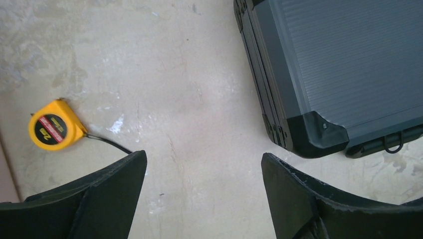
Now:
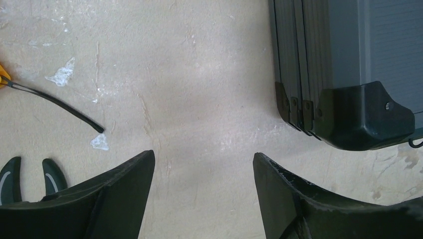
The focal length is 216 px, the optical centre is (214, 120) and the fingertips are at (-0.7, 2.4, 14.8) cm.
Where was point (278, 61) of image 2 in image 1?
[260, 99]
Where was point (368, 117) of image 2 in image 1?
[312, 135]
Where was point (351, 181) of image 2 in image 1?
[345, 187]
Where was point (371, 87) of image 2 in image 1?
[310, 115]
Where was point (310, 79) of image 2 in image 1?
[277, 112]
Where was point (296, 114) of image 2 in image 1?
[276, 136]
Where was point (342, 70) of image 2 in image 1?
[288, 107]
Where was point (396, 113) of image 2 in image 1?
[331, 129]
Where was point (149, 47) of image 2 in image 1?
[170, 100]
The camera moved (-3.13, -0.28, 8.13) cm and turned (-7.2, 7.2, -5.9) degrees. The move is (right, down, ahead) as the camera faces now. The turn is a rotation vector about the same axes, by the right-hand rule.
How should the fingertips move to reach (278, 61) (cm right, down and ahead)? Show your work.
Same point in image 1: (260, 99)
Lens distortion: small
Without the rotation = (260, 99) rotated by (7.2, -7.2, 5.9) degrees = (236, 75)
Shift in x = 236 - 278 = -42 px
Pixels from centre = 236 - 214 = 22 px
Depth = (focal length * move right - pixels from centre * move ahead) / shift = (216 * (-3.13) - 22 * 8.13) / (-42) = (-676.08 - 178.86) / (-42) = -854.94 / (-42) = 20.4 cm
Right of the camera = (x - centre x) * depth / focal length = (278 - 214) * 20.4 / 216 = 6.0 cm
Down from the camera = (y - centre y) * depth / focal length = (61 - 120) * 20.4 / 216 = -5.6 cm
From the fingertips = (right, down, depth) - fingertips = (6.0, -5.6, 20.4) - (-0.7, 2.4, 14.8) = (6.7, -8.0, 5.6) cm
If I closed now, would that point be between the fingertips? no
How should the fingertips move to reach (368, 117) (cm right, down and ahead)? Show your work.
Same point in image 1: (312, 135)
Lens distortion: small
Without the rotation = (312, 135) rotated by (7.2, -7.2, 5.9) degrees = (280, 116)
Shift in x = 280 - 368 = -88 px
Pixels from centre = 280 - 214 = 66 px
Depth = (focal length * move right - pixels from centre * move ahead) / shift = (216 * (-3.13) - 66 * 8.13) / (-88) = (-676.08 - 536.58) / (-88) = -1212.66 / (-88) = 13.8 cm
Right of the camera ≈ 10.0 cm
Down from the camera ≈ -0.2 cm
From the fingertips = (right, down, depth) - fingertips = (10.0, -0.2, 13.8) - (-0.7, 2.4, 14.8) = (10.7, -2.6, -1.0) cm
If I closed now, would that point be between the fingertips? no
